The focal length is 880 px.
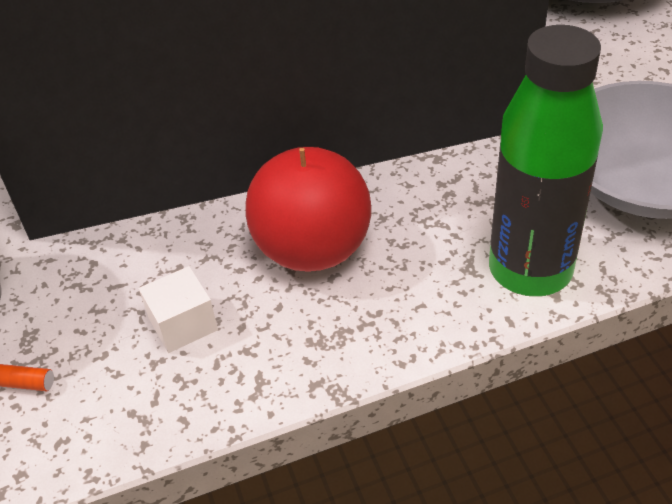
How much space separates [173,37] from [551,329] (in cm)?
23.2

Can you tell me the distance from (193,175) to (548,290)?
20.3 cm

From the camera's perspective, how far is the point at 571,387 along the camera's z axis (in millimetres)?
1340

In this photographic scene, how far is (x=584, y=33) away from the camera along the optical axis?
0.367 meters

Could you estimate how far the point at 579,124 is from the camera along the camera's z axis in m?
0.372

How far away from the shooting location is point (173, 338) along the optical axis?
0.431 m

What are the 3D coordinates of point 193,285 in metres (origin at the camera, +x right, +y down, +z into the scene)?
(-0.069, 0.016, 0.434)

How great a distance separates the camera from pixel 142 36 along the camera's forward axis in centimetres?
42.6

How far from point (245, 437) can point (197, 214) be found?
150 millimetres

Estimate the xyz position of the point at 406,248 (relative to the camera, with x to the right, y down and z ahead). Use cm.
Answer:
(3.8, -0.2, 47.4)

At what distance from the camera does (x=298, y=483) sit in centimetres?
126.0

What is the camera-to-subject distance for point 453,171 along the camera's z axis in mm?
514

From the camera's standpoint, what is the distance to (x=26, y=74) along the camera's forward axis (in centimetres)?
42.5

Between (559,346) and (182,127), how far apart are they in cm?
22.5

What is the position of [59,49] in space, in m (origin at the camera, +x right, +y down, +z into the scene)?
(-0.129, -0.095, 0.420)

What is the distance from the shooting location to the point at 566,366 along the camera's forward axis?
4.484 feet

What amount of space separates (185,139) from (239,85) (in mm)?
43
